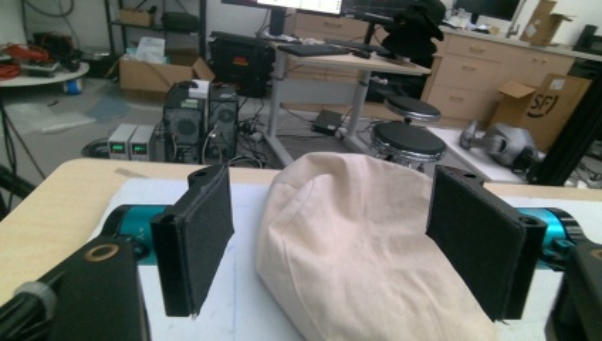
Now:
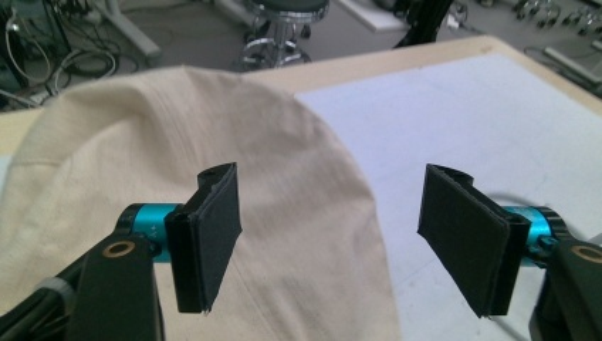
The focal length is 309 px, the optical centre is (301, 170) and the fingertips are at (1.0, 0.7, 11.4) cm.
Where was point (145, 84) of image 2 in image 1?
[346, 157]
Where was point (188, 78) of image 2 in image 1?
[365, 160]
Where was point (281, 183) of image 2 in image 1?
[417, 225]
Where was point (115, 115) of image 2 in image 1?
[323, 171]
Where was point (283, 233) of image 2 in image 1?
[415, 255]
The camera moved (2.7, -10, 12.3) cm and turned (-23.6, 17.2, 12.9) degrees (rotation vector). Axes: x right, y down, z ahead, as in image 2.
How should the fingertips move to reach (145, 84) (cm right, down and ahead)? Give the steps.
Same point in image 1: (346, 157)
Lens distortion: small
With the camera's turn undone = (346, 157) rotated by (23.6, -17.2, -12.9) degrees = (231, 19)
Shift in x = 231 - 145 = 86 px
Pixels from centre = 231 - 301 = -70 px
Depth = (focal length * move right - pixels from centre * move ahead) / shift = (309 * 2.7 - (-70) * 12.3) / 86 = (834.3 - (-861)) / 86 = 1695.3 / 86 = 19.7 cm
Right of the camera = (x - centre x) * depth / focal length = (145 - 301) * 19.7 / 309 = -9.9 cm
Down from the camera = (y - centre y) * depth / focal length = (84 - 170) * 19.7 / 309 = -5.5 cm
From the fingertips = (right, down, depth) - fingertips = (-9.9, -5.5, 19.7) - (1.0, 0.7, 11.4) = (-10.9, -6.2, 8.3) cm
Between the fingers? no
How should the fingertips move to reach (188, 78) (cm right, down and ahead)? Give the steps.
Same point in image 1: (365, 160)
Lens distortion: small
With the camera's turn undone = (365, 160) rotated by (23.6, -17.2, -12.9) degrees = (253, 19)
Shift in x = 253 - 188 = 65 px
Pixels from centre = 253 - 301 = -48 px
Depth = (focal length * move right - pixels from centre * move ahead) / shift = (309 * 2.7 - (-48) * 12.3) / 65 = (834.3 - (-590.4)) / 65 = 1424.7 / 65 = 21.9 cm
Right of the camera = (x - centre x) * depth / focal length = (188 - 301) * 21.9 / 309 = -8.0 cm
Down from the camera = (y - centre y) * depth / focal length = (78 - 170) * 21.9 / 309 = -6.5 cm
From the fingertips = (right, down, depth) - fingertips = (-8.0, -6.5, 21.9) - (1.0, 0.7, 11.4) = (-9.0, -7.2, 10.5) cm
Between the fingers? no
